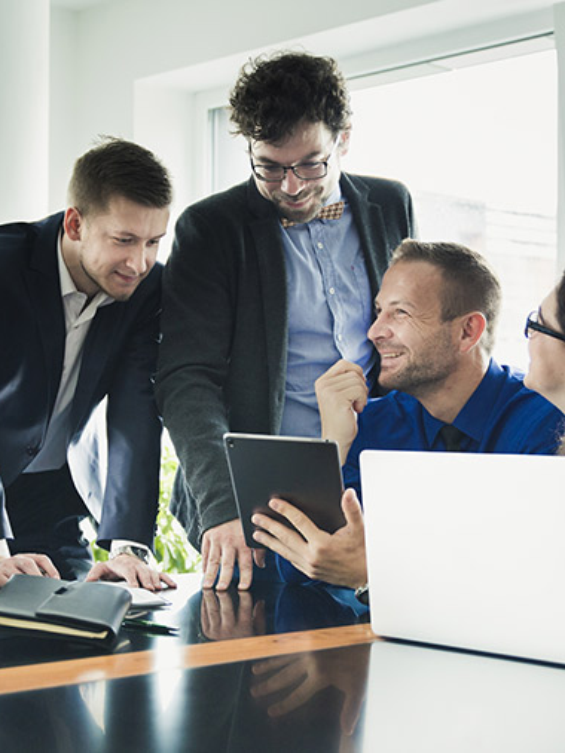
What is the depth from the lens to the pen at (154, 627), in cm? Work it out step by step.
Opposite edges: (125, 620), (178, 633)
Physical span across the view: about 8.5 cm
Span in the image = sqrt((178 - 125)^2 + (633 - 620)^2) = 55 px
Focal length: about 1190 px
Distance from the camera = focal length * physical span / span in the image = 1190 * 8.5 / 55 = 183.9 cm
